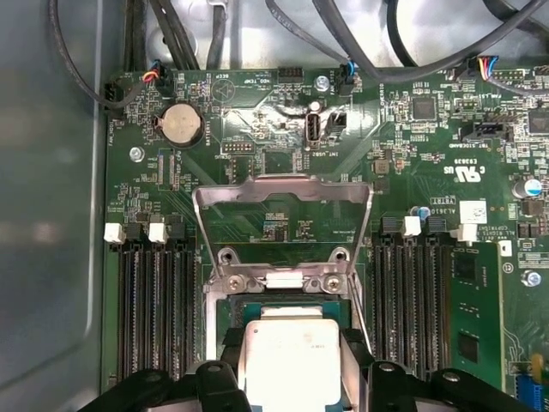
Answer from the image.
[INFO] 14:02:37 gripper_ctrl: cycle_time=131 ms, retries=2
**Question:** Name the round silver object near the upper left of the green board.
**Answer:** A coin cell battery

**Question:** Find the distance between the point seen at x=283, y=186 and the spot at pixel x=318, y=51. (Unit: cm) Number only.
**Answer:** 8.2

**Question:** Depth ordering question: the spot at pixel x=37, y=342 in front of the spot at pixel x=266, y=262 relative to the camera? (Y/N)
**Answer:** Y

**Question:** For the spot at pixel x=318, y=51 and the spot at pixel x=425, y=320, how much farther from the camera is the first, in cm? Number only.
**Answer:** 2.7

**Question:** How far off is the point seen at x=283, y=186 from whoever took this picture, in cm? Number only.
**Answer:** 17.0

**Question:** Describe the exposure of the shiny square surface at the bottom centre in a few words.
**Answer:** Overexposed, almost pure white

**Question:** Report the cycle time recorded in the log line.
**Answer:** The recorded cycle time is 131 ms.

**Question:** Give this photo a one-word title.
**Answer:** Motherboard

